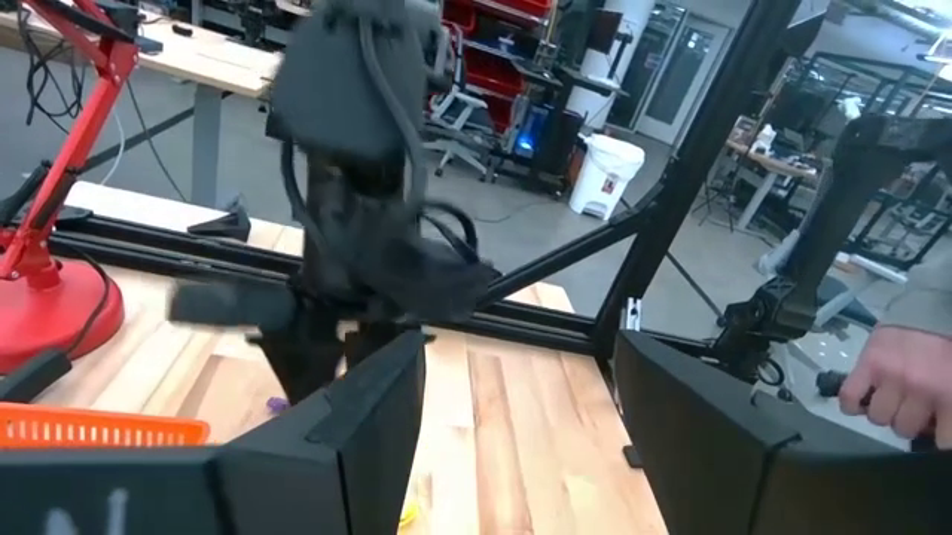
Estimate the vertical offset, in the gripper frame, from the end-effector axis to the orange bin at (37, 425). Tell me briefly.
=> Go 15.8 cm down.
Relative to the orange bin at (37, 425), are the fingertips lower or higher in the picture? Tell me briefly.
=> In the picture, the fingertips appear higher than the orange bin at (37, 425).
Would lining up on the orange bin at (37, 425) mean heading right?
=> No.
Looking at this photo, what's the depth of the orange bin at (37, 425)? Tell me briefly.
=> Close to 33.1 cm.
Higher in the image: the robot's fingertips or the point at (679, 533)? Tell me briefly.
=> In the image, the robot's fingertips appear higher than the point at (679, 533).
